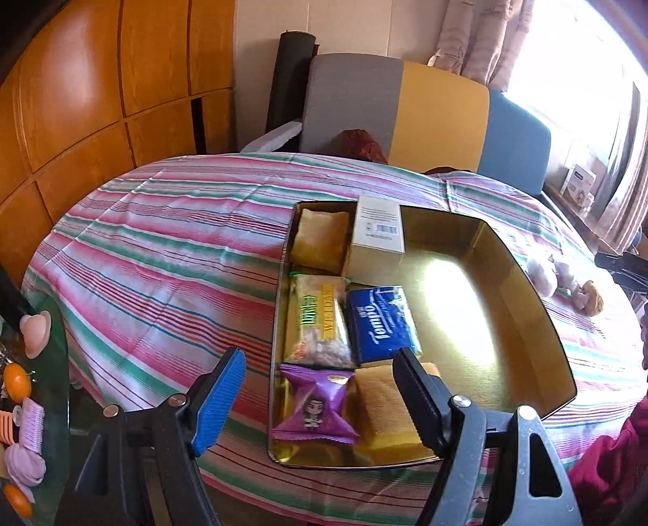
Prompt: How much distance separates the camera from the point at (264, 425)?
Response: About 16.7 centimeters.

Prompt: The point at (168, 412) — depth?
Response: About 6.1 centimeters.

Prompt: Find the distance between the point at (307, 202) and the camera.
Response: About 29.1 centimeters.

Prompt: How far off is the point at (346, 484) from whoever took this picture?
Response: About 13.9 centimeters.

Prompt: What depth would a depth sensor at the camera report for the point at (239, 204)?
Response: About 38.1 centimeters.

Prompt: So how far is the point at (264, 425) from the point at (346, 484)?
Response: About 7.8 centimeters.

Prompt: Tell me the distance from the viewpoint to the point at (138, 204).
Response: About 38.7 centimeters.

